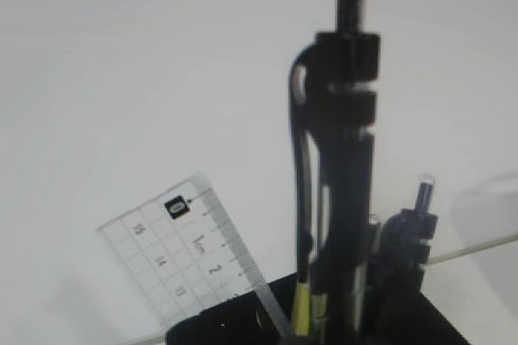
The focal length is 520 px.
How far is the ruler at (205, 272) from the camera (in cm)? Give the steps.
Actual size ~ 2.9 cm
Opposite edges: (149, 305), (247, 249)
Size in the image = sqrt((247 - 149)**2 + (305 - 249)**2) = 113 px
Distance from the camera = focal length * actual size / size in the image = 520 * 2.9 / 113 = 13.3 cm
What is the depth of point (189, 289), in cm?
13.9
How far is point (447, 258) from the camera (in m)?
0.322
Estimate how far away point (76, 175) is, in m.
0.321
